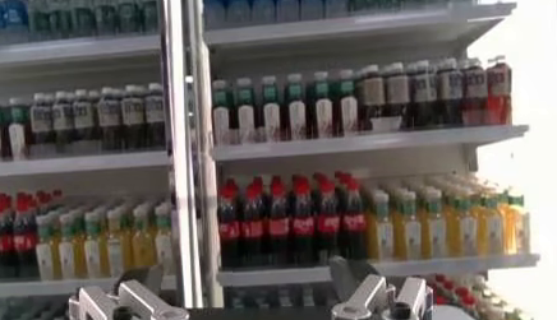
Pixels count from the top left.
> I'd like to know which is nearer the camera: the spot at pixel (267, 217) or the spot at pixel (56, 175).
The spot at pixel (267, 217).
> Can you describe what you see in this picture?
A glass-doored drinks cooler stands ahead with white shelves full of bottled beverages, and metal gripper parts show at the bottom edge.
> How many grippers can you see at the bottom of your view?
Two
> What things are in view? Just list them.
Drink bottles, white shelves, a door frame, metal grippers
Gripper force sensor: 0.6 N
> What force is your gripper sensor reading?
The gripper force sensor reads 0.6 N.
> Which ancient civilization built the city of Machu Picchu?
Machu Picchu was built by the Inca civilization.
